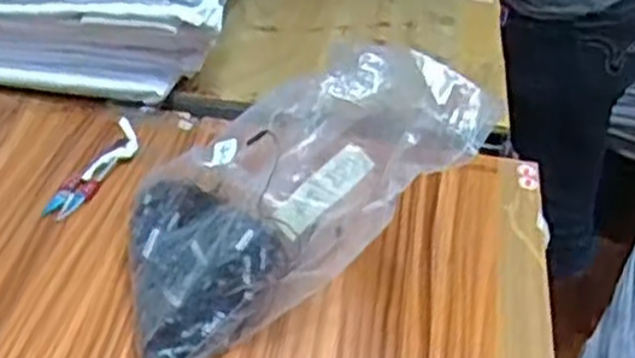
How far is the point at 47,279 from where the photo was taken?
0.576m

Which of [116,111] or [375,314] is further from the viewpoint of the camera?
[116,111]

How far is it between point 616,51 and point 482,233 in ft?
1.991

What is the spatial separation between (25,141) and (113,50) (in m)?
0.109

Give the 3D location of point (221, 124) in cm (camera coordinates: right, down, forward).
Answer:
(-8.4, -4.7, 74.8)

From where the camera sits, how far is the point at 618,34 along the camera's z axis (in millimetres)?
1143

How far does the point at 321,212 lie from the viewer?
23.13 inches

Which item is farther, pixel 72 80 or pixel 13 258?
pixel 72 80

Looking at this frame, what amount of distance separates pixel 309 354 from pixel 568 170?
2.746ft

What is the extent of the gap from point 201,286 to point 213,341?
0.127 feet

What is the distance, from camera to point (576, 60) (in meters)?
1.159

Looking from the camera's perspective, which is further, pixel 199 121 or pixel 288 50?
pixel 288 50

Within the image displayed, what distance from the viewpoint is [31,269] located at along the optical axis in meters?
0.582

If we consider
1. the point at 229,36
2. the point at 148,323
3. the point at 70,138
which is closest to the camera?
the point at 148,323

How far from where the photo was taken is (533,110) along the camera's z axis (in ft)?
3.913

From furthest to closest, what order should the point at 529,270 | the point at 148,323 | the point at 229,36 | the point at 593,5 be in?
the point at 593,5 → the point at 229,36 → the point at 529,270 → the point at 148,323

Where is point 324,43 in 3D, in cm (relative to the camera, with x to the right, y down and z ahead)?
(0.7, -13.7, 88.4)

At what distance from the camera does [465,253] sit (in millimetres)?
629

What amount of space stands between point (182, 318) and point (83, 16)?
0.990 feet

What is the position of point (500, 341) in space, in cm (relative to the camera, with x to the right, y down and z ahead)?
(11.8, 10.6, 57.6)

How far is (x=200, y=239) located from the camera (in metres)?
0.573

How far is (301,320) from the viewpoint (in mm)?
562

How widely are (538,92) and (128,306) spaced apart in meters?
0.774
